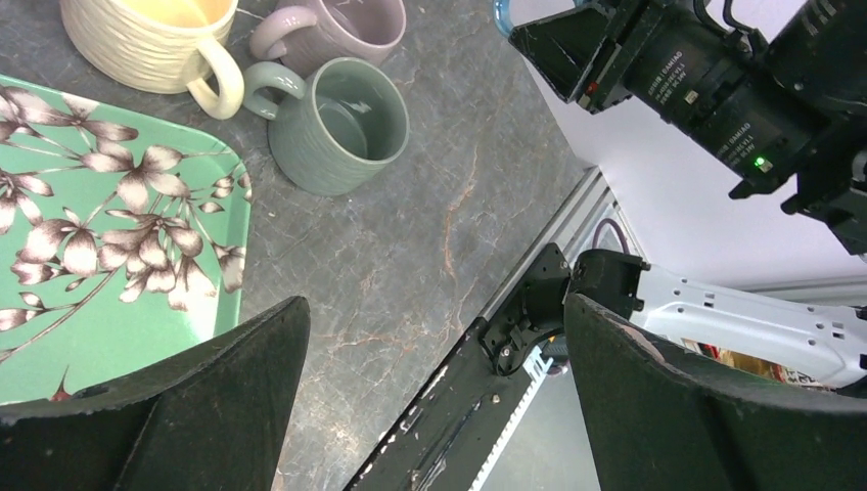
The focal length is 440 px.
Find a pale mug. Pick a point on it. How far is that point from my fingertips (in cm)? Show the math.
Where the fingertips would meet: pixel (434, 302), depth ≈ 14.9 cm
Pale mug: pixel (359, 137), depth ≈ 44.1 cm
Forward = object depth - fingertip depth = 44.1 - 14.9 = 29.2 cm
Right of the fingertips ≈ -7.9 cm
Down from the fingertips ≈ -12.8 cm
Distance = √(forward² + right² + down²) = √(29.2² + (-7.9)² + (-12.8)²) = 32.8 cm
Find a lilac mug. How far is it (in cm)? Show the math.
Position in the image: (314, 31)
Edges: (251, 38), (400, 38)
Span in the image = 400 - 251 = 149 px
Physical span ≈ 12.7 cm
Distance = focal length × physical span / span in the image = 440 × 12.7 / 149 = 37.5 cm
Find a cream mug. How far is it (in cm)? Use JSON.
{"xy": [151, 41], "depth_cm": 28.1}
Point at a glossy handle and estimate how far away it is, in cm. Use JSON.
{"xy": [287, 19], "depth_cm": 34.0}
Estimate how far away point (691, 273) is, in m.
0.768
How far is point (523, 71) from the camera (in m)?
0.658
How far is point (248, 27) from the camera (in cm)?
39.6
